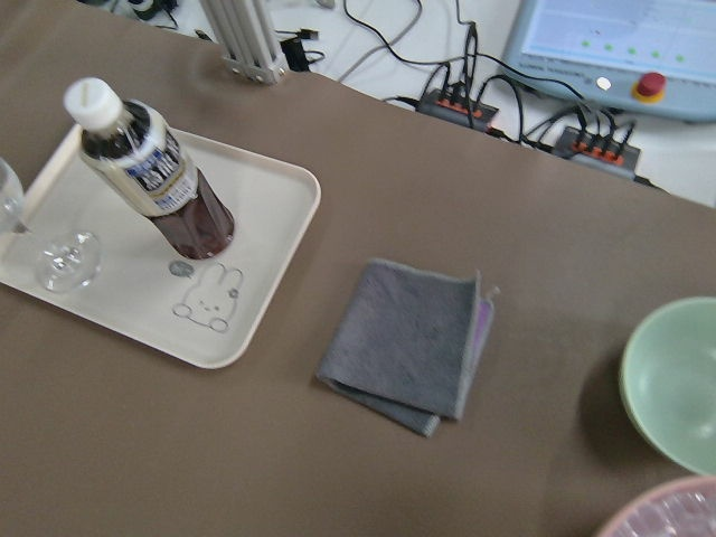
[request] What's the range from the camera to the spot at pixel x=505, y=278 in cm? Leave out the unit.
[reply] 47.6
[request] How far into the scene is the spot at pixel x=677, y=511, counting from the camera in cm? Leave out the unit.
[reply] 33.2
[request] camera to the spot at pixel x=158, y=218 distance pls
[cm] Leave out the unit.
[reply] 42.7
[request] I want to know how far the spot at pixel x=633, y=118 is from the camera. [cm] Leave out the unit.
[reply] 64.3
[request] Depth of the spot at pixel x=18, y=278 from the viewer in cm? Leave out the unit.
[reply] 52.9
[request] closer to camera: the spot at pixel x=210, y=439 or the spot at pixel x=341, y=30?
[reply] spot at pixel x=210, y=439
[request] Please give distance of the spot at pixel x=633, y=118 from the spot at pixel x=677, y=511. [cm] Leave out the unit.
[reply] 48.3
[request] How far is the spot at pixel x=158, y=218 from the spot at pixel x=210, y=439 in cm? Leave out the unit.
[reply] 19.5
